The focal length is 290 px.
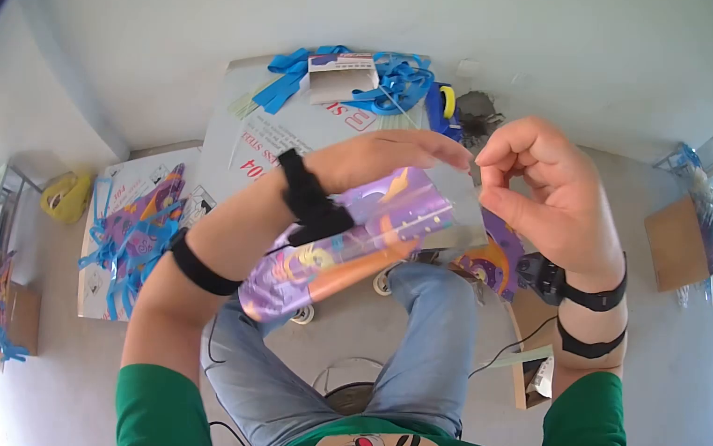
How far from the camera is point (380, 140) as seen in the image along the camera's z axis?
248 millimetres

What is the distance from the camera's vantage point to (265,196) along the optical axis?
0.24 metres

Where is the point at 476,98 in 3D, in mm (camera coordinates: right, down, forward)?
(553, -595, 1187)

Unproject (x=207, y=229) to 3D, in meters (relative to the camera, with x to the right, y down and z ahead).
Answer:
(-0.134, 0.005, 0.235)

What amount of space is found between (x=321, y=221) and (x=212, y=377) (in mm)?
474

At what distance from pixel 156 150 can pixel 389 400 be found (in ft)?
4.92

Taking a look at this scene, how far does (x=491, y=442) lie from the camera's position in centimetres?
82.9

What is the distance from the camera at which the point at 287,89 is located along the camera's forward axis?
85.0 cm

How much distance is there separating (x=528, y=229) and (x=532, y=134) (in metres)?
0.06

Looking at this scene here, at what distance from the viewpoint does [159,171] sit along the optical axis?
1.10m

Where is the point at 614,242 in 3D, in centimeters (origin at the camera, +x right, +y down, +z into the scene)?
(17.6, 1.1, 13.9)

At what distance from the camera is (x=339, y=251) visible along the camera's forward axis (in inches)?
12.98

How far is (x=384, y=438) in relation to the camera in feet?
0.93

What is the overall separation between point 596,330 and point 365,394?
514 mm

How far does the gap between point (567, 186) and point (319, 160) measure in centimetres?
19.7

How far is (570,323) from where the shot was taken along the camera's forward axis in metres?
0.23

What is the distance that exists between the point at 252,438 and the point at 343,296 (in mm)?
651

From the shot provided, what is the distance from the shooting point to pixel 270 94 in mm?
829
